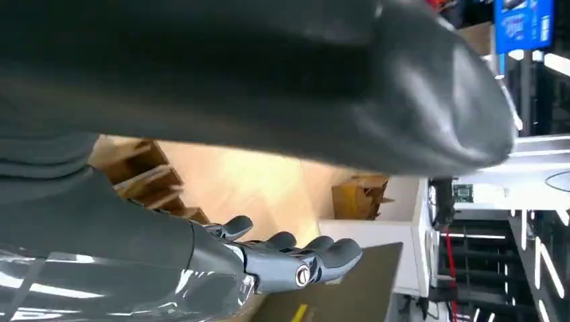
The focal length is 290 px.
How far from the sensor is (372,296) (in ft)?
1.37

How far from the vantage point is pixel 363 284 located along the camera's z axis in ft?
1.49
